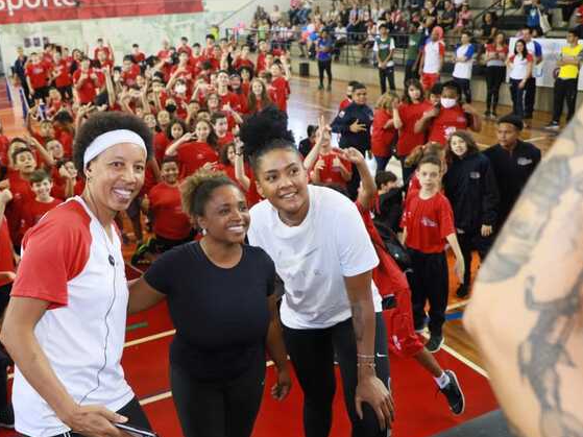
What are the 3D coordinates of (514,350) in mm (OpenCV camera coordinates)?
(280, 168, 761)

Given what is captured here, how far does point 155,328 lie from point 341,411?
7.13 feet

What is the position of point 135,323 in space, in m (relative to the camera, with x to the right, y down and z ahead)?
(-1.59, 1.07, 5.71)

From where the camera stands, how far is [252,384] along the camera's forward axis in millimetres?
2672

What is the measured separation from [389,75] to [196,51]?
5739 millimetres

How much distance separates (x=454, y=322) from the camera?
225 inches

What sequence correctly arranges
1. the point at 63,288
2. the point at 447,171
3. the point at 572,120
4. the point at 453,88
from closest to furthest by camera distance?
the point at 572,120 < the point at 63,288 < the point at 447,171 < the point at 453,88

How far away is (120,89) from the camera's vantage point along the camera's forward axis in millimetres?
12334

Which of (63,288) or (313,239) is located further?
(313,239)

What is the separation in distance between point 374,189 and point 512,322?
328 cm

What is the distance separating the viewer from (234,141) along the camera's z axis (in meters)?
6.47

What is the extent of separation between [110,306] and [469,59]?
13546mm

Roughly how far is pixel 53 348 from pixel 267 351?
1.37 meters

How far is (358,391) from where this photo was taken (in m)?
2.68

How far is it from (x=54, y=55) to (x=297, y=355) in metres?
15.5

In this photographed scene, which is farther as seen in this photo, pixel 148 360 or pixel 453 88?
pixel 453 88

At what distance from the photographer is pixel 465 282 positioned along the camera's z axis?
6.23m

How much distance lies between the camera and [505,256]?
2.56 feet

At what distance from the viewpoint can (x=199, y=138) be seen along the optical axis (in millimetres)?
7080

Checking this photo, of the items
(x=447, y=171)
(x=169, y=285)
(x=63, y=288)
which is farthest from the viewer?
(x=447, y=171)

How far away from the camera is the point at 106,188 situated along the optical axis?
2.14 meters

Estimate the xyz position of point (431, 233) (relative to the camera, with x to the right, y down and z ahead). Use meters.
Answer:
(1.16, 0.12, 5.00)

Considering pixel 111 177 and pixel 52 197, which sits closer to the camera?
pixel 111 177
